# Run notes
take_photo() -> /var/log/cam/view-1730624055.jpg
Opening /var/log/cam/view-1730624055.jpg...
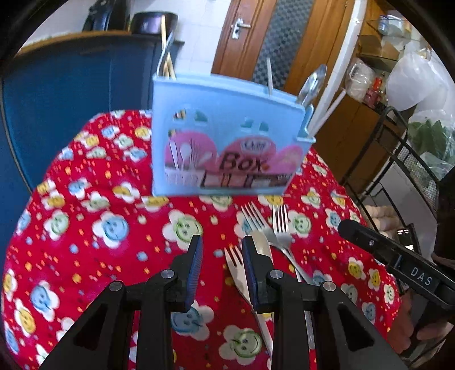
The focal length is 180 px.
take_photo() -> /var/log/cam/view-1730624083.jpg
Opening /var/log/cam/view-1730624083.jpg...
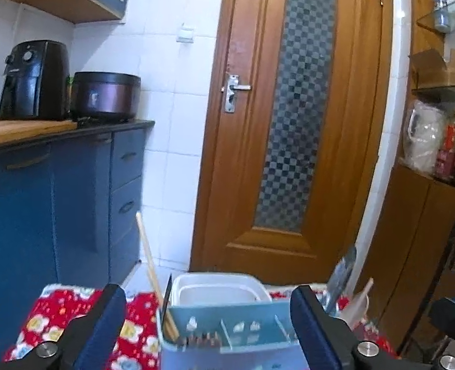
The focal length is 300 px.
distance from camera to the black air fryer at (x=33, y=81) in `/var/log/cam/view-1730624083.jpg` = 76.0 centimetres
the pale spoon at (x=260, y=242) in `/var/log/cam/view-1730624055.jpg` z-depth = 17.8 centimetres
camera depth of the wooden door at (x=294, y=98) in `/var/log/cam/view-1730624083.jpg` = 135.3 centimetres
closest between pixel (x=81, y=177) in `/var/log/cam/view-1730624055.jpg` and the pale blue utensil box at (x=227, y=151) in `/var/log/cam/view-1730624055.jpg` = the pale blue utensil box at (x=227, y=151) in `/var/log/cam/view-1730624055.jpg`
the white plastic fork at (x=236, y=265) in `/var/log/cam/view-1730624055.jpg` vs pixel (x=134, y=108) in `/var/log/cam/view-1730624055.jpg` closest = the white plastic fork at (x=236, y=265) in `/var/log/cam/view-1730624055.jpg`
